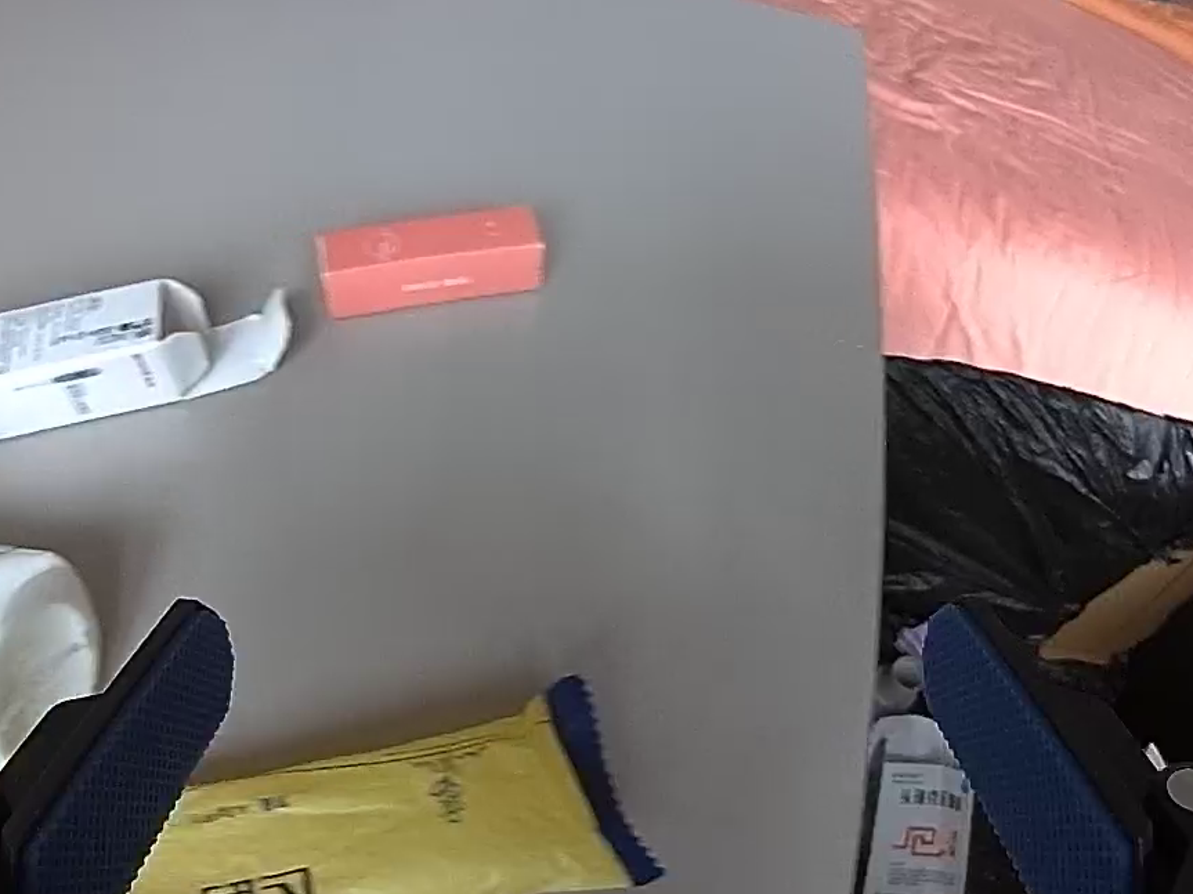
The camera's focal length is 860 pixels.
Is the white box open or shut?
The white box is open, with its end flap sticking out.

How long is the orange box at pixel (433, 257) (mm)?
67 millimeters.

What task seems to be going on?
The gripper seems to be picking up or clearing small packages from a table.

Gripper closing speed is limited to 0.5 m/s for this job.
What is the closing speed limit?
0.5 m/s

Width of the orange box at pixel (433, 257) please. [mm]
27 millimeters.

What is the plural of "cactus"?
Cacti or cactuses

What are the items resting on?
Most of them are on a plain grey tabletop.

